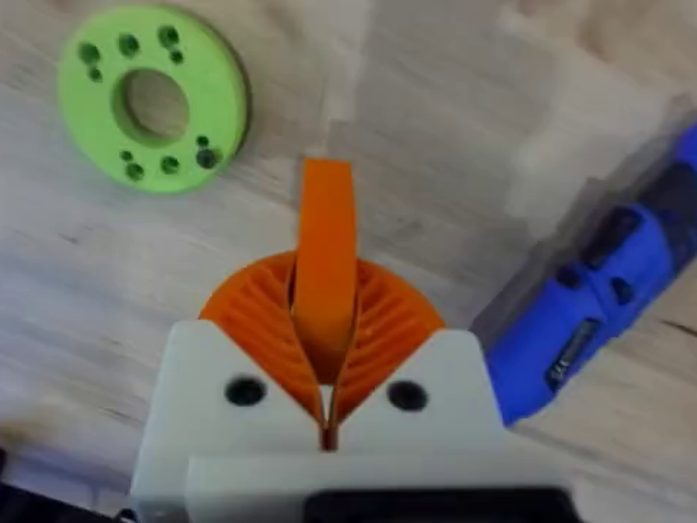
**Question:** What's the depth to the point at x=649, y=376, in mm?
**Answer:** Looks like 373 mm.

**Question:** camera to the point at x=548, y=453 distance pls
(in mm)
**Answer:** I'd estimate 405 mm.

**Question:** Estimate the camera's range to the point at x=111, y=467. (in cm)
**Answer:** Estimated at 39.7 cm.

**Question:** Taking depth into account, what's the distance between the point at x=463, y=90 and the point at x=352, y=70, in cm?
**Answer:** 5.8 cm or so.

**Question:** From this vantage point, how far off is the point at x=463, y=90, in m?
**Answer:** Depth: 0.274 m.

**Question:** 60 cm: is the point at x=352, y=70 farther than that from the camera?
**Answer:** no

